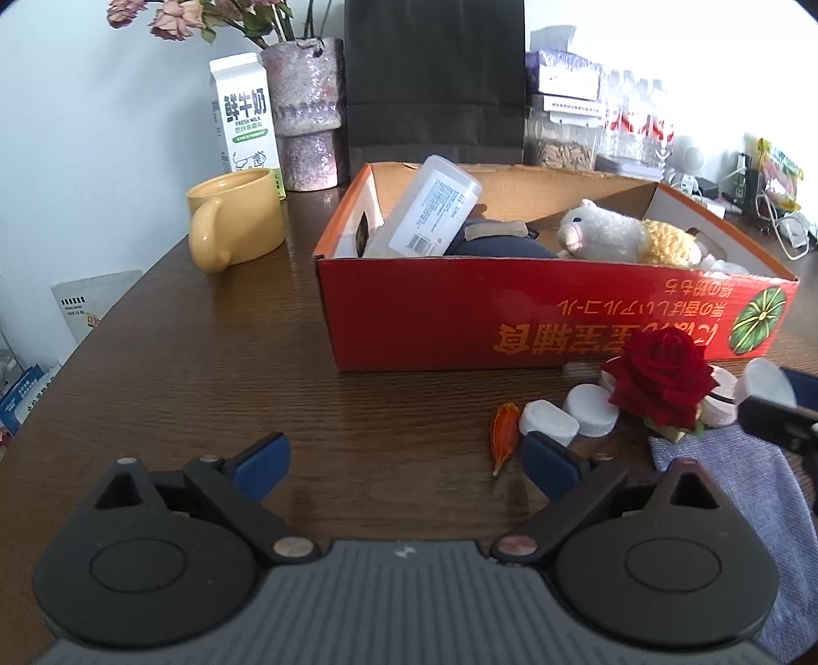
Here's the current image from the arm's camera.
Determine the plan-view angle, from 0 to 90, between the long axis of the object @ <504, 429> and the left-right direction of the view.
77°
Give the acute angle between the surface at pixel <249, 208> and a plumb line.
2°
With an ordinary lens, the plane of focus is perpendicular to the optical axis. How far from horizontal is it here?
53°
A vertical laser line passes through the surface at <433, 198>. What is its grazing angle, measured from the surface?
25°
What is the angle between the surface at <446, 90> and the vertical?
3°
